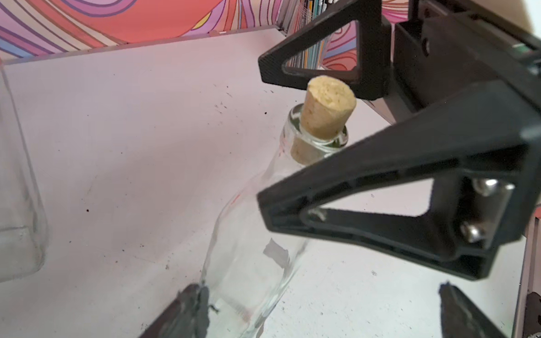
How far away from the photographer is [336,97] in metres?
0.127

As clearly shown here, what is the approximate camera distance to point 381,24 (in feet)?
0.512

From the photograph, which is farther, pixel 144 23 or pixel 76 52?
pixel 144 23

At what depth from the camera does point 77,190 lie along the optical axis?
376 millimetres

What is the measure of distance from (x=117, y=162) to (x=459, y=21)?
0.400 meters

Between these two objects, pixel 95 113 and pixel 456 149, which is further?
pixel 95 113

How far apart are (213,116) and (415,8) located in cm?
39.3

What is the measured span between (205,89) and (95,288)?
31.7cm

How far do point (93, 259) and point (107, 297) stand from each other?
0.039 meters

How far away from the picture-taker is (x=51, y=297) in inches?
12.28

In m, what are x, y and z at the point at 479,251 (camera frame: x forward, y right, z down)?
(0.100, 0.072, 0.027)

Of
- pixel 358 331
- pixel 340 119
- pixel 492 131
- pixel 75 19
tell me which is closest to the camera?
pixel 492 131

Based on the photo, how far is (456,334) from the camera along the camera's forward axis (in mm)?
81

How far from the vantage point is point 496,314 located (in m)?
0.408

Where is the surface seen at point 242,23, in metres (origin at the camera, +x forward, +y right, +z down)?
(0.735, -0.066, -0.335)

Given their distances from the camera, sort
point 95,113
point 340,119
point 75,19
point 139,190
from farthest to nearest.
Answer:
point 75,19 → point 95,113 → point 139,190 → point 340,119

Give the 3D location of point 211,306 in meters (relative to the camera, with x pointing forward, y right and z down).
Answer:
(0.239, -0.038, 0.089)

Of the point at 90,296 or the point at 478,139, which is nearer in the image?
the point at 478,139

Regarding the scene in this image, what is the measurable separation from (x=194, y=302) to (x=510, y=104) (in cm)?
10.4

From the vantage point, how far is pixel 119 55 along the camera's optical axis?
0.535 metres

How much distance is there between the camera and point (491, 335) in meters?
0.069

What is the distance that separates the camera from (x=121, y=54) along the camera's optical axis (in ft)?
1.770

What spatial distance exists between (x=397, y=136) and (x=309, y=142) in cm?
5.2
